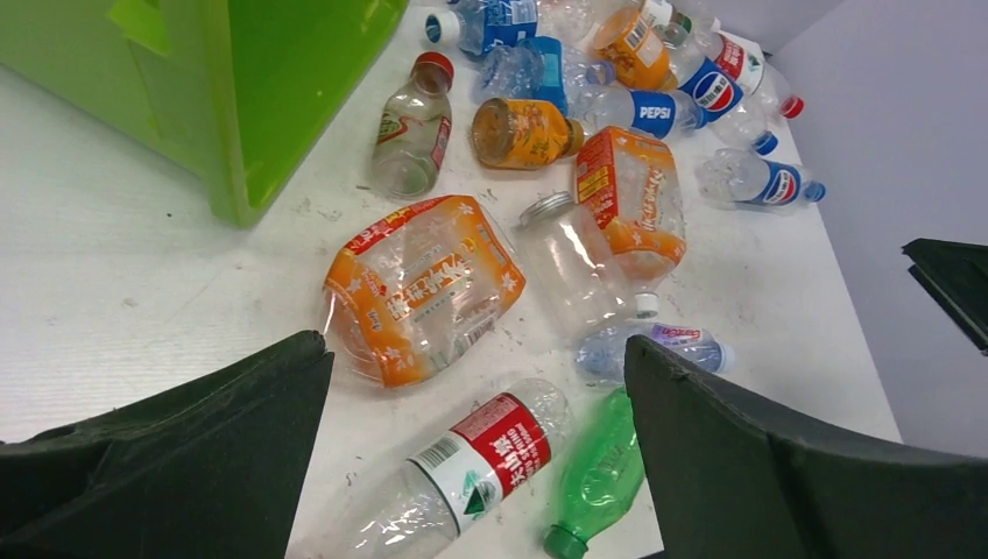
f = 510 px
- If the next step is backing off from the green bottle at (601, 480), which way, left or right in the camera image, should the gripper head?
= left
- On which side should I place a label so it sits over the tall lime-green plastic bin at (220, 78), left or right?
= left
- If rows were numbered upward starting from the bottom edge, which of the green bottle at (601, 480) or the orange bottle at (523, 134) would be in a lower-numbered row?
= the green bottle
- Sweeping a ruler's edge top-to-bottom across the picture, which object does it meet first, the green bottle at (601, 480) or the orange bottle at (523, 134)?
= the orange bottle
